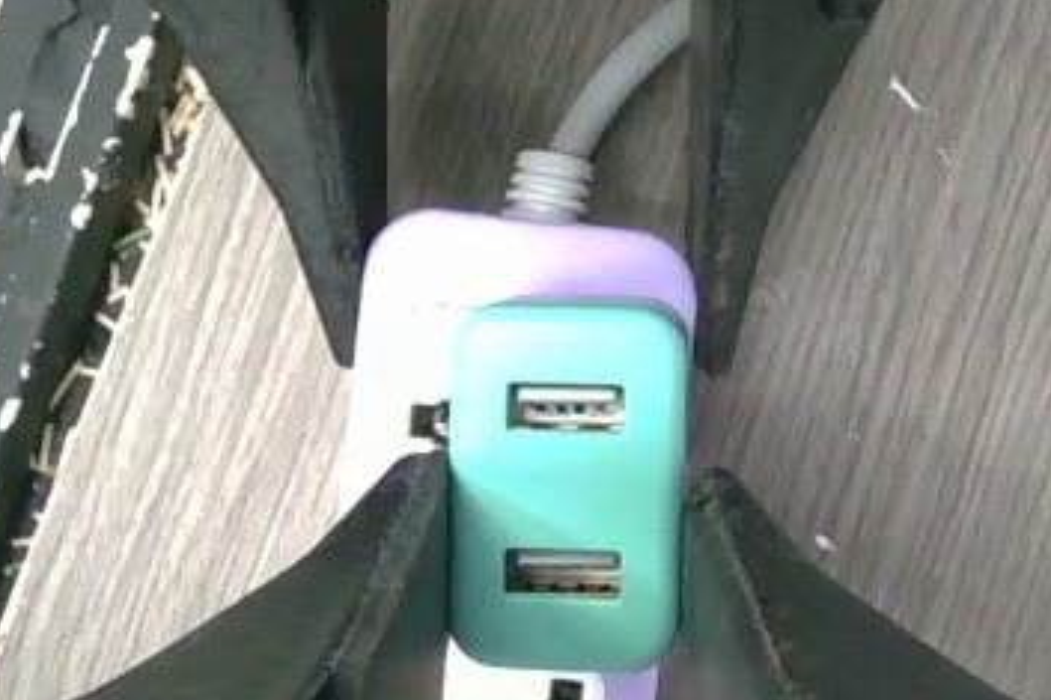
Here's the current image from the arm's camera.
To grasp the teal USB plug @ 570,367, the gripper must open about 1.0 in.
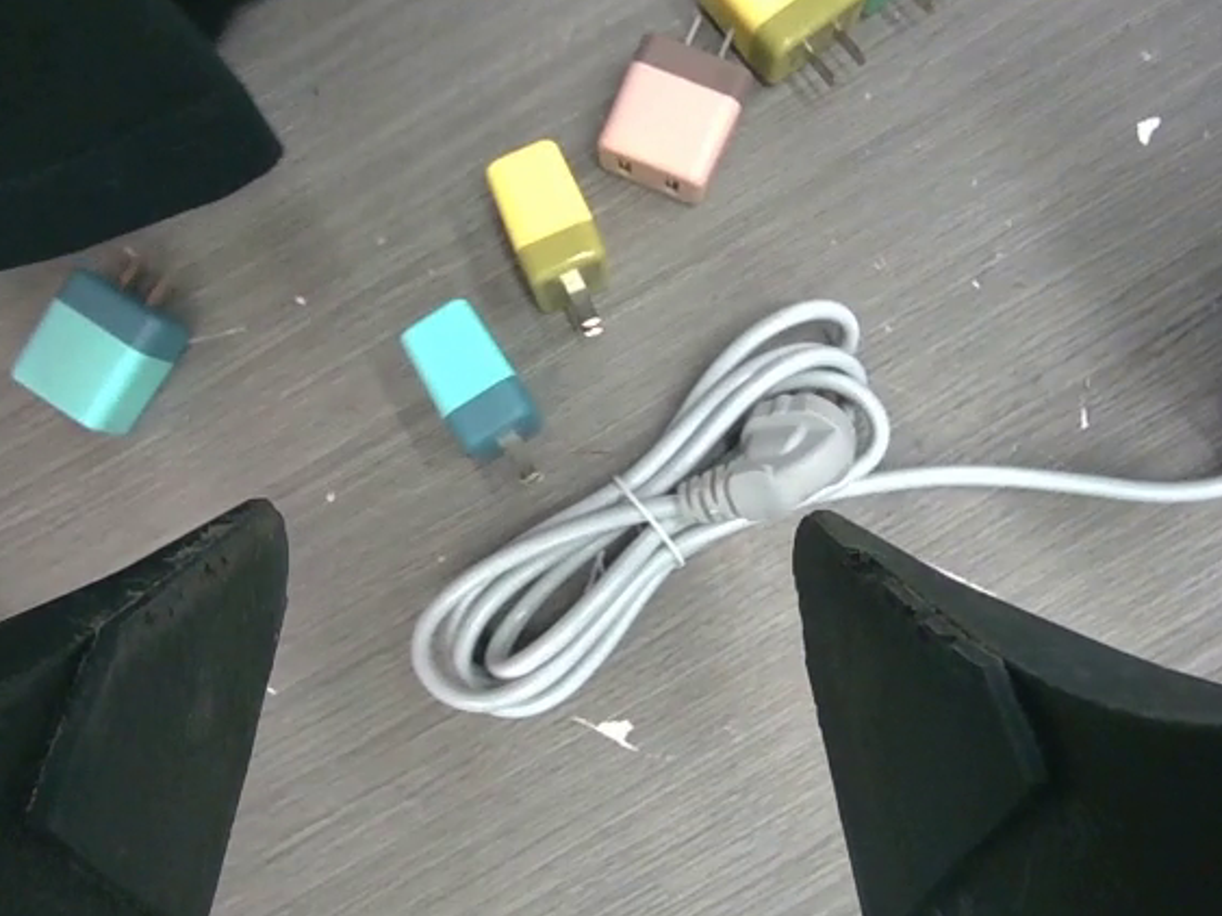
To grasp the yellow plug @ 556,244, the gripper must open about 1.1 in.
